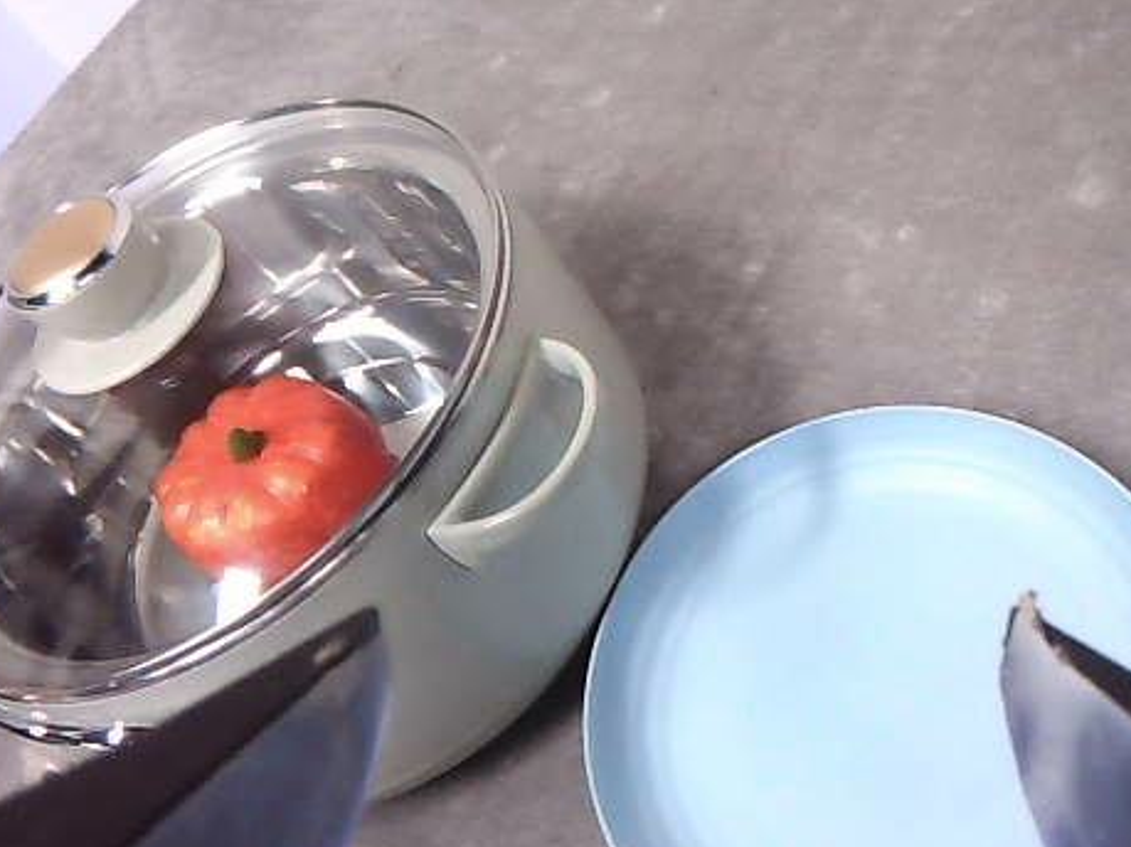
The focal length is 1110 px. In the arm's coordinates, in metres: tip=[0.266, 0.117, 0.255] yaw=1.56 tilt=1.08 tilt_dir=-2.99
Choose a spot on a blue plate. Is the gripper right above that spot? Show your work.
Blue plate: at (885, 700)
Going straight down, the gripper lands: below the image
Error right in the image ≈ -0.004 m
Error up in the image ≈ 0.096 m
Image right, in the arm's axes = (cos(yaw), sin(yaw)) = (cos(1.56), sin(1.56)) = (0.011, 1.000)
Image up, in the arm's axes = (-sin(yaw), cos(yaw)) = (-1.000, 0.011)
Move = error right · image right + error up · image up = -0.004 · (0.011, 1.000) + 0.096 · (-1.000, 0.011) = (-0.096, -0.003) m
Target = tip + move = (0.266, 0.117) + (-0.096, -0.003) = (0.170, 0.114) m
Length of the move = √((-0.096)² + (-0.003)²) = 0.096 m
Lined up (within 0.02 m)? 0.096 ≥ 0.02, so no
